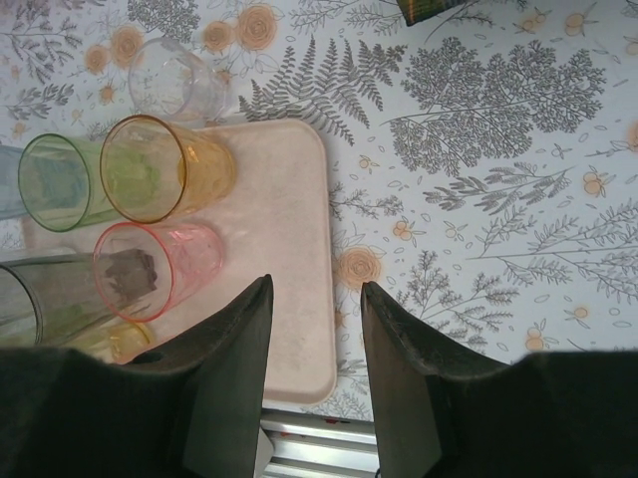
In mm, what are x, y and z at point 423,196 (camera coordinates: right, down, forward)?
(86, -34, 329)

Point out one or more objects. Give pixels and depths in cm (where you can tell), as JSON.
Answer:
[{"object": "floral bench", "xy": [498, 199], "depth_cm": 31.2}, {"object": "clear glass", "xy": [179, 80]}, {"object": "pale-pink tray", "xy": [284, 209], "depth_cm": 36.5}, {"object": "pink glass", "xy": [150, 269]}, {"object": "amber glass", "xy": [164, 169]}, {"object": "green glass", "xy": [60, 184]}]

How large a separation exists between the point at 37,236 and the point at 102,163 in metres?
0.237

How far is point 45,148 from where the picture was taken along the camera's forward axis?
33.9 cm

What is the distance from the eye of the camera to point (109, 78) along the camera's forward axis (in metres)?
0.410

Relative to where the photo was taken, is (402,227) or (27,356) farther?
(402,227)

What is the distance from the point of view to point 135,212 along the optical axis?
0.314 m

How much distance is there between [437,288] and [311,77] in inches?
8.44

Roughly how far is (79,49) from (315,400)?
443mm

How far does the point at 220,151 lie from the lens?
35.0cm

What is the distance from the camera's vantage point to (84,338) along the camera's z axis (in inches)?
13.91

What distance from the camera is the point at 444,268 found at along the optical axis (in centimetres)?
33.2

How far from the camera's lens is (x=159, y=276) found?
1.329 feet

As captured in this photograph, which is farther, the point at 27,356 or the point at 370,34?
the point at 370,34

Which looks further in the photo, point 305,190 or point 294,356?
point 294,356

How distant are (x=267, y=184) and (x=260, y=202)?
1.8cm

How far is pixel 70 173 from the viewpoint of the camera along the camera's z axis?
351 mm

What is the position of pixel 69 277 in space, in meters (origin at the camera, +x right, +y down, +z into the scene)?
(-0.209, 0.033, 0.323)
